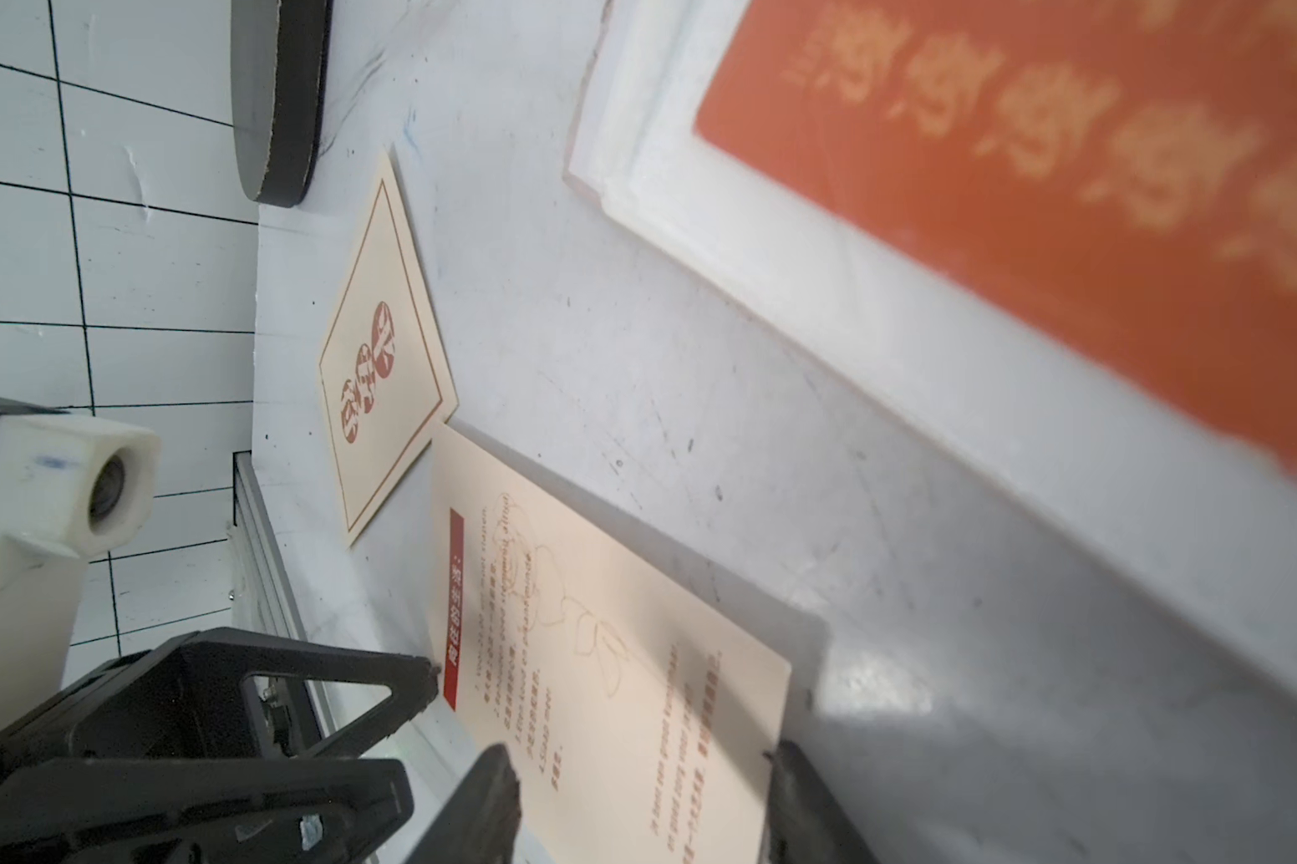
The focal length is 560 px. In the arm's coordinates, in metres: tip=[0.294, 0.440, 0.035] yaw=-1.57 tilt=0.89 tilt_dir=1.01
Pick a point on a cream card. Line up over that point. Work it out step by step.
Cream card: at (626, 690)
Where the gripper would land: (707, 738)
Offset right in the image ≈ -0.023 m
Offset up in the image ≈ 0.001 m
Image right, in the arm's axes = (cos(yaw), sin(yaw)) = (cos(-1.57), sin(-1.57)) = (0.001, -1.000)
Image up, in the arm's axes = (-sin(yaw), cos(yaw)) = (1.000, 0.001)
Move = offset right × image right + offset up × image up = -0.023 × (0.001, -1.000) + 0.001 × (1.000, 0.001) = (0.001, 0.023) m
Goal = tip + move = (0.294, 0.440) + (0.001, 0.023) = (0.295, 0.463) m
Length of the move = √(0.001² + 0.023²) = 0.023 m
Lined up before moving (within 0.02 m)? 0.023 ≥ 0.02, so no
